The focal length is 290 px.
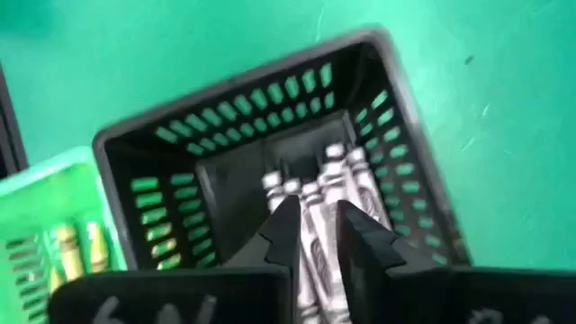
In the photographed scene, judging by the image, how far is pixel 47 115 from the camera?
0.188 meters

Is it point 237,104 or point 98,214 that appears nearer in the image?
point 237,104

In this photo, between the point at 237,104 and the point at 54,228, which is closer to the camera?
the point at 237,104

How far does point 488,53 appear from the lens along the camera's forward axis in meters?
0.150

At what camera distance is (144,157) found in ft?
0.401

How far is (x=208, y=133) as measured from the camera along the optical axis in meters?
0.129

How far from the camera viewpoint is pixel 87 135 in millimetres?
182

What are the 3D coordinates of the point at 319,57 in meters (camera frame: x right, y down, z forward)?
(0.010, -0.036, 0.099)

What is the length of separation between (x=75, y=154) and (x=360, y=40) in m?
0.115

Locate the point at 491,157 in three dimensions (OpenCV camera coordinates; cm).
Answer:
(10.1, -0.3, 14.5)

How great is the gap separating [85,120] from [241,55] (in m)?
0.110

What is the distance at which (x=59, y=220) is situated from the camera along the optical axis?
16.7cm

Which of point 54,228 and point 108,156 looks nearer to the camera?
point 108,156

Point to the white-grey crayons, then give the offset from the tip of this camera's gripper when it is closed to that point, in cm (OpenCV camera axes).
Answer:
(337,180), offset (1.2, -1.0, 3.0)

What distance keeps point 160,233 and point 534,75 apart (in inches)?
7.56

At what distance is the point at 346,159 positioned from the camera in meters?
0.141

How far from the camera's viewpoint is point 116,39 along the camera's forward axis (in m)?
0.184

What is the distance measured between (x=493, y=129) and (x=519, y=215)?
4.4cm
